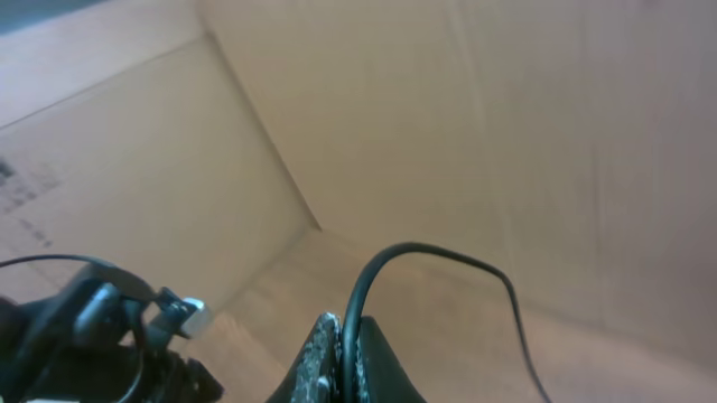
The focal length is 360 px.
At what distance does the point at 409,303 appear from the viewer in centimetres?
84.2

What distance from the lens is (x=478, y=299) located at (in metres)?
0.77

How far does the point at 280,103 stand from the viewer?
2.925 feet

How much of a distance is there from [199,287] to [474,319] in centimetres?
76.8

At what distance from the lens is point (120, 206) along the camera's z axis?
891 millimetres

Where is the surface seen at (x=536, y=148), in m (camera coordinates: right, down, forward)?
(0.238, -0.068, 0.476)

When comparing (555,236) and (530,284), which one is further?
(530,284)

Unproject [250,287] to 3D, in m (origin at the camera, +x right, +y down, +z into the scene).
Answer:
(-0.330, 0.276, 1.142)

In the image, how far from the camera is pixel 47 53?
0.76 metres

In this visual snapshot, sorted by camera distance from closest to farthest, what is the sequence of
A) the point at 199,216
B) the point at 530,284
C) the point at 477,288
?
the point at 530,284 < the point at 477,288 < the point at 199,216

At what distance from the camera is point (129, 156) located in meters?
0.88

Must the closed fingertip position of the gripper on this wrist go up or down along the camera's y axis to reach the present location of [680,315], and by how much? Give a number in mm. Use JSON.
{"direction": "down", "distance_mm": 116}

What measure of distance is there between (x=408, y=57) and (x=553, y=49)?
0.20 meters

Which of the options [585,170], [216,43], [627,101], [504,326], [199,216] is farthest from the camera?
[199,216]

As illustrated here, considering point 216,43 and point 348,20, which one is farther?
point 216,43

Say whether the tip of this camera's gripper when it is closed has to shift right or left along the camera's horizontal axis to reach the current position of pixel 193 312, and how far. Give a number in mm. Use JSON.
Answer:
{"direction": "left", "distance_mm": 197}

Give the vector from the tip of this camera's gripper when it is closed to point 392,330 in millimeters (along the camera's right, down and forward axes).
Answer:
(82, 253, 701)

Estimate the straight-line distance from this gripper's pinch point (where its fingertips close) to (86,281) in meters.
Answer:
0.34

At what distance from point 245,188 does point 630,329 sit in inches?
37.06

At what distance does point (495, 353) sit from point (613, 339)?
18.8cm

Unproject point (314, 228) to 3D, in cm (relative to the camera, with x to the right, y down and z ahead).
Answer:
(-14.1, 10.1, 125.7)

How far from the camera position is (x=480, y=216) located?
62.5 cm

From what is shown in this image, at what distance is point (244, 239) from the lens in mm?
1116

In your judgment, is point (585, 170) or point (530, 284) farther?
point (530, 284)

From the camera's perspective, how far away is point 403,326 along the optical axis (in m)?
0.80

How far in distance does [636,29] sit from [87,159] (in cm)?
101.5

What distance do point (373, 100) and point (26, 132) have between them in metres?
0.74
